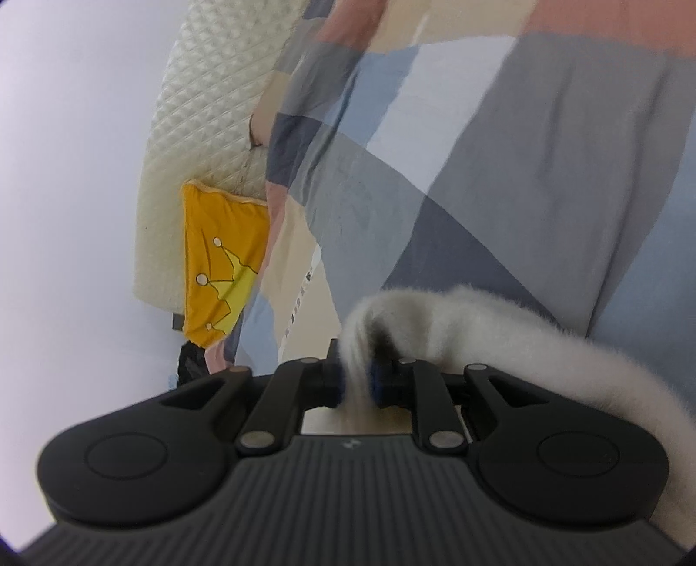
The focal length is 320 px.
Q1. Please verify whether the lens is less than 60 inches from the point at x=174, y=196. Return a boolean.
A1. true

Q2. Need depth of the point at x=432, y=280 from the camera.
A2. approx. 8.5 inches

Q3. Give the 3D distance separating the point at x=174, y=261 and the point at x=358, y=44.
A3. approx. 37.8 inches

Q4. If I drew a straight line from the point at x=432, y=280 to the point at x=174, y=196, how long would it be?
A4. approx. 39.7 inches

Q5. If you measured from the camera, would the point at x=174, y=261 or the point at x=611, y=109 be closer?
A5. the point at x=611, y=109

